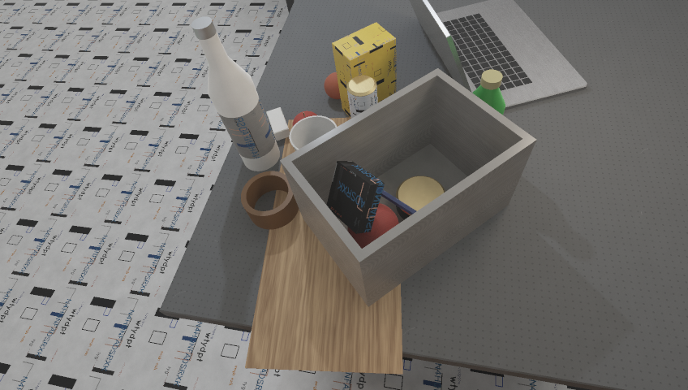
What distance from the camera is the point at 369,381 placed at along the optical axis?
1248 millimetres

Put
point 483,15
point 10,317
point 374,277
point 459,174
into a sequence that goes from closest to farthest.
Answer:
point 374,277
point 459,174
point 483,15
point 10,317

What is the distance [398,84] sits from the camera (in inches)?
34.85

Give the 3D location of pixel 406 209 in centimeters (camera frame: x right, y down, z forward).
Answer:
(10.3, 2.3, 65.2)

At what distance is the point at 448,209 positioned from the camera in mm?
530

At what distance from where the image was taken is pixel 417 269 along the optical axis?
633mm

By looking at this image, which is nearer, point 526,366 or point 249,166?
point 526,366

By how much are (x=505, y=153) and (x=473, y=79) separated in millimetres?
368

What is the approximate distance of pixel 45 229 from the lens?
1724mm

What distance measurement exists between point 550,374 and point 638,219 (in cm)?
30.3

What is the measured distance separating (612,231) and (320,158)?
48.4cm

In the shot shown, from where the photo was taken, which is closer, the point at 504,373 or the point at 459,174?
the point at 504,373

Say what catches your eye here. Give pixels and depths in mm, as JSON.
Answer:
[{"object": "box", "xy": [354, 196], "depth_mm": 570}, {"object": "laptop", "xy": [498, 49], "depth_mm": 892}, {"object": "bottle", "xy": [237, 101], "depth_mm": 644}, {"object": "block", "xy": [278, 123], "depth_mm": 824}]

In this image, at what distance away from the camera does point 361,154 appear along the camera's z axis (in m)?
0.667

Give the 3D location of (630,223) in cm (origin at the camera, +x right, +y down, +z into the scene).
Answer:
(46.4, 4.7, 64.4)

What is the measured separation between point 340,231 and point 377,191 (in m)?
0.091

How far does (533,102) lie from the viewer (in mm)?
807

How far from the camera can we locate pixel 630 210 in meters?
0.657
